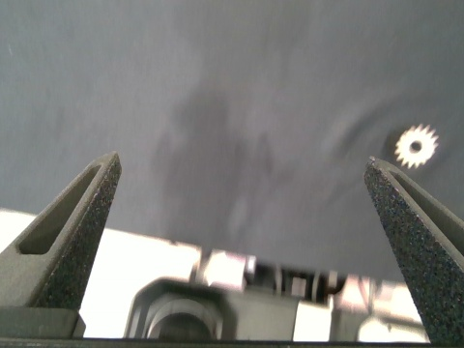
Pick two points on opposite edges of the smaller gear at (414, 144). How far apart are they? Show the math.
Real size ≈ 4.1 cm
Edge pixels: (403, 132), (428, 158)
Size in pixels = √((428 - 403)² + (158 - 132)²) = 36 px
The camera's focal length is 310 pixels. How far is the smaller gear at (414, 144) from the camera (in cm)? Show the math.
Depth = focal length × real size / size in pixels = 310 × 4.1 / 36 = 35.3 cm
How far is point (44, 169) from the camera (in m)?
0.359
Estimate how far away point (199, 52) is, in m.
0.332
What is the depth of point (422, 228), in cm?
8.8
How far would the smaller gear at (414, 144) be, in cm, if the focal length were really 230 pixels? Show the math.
Depth = focal length × real size / size in pixels = 230 × 4.1 / 36 = 26.2 cm
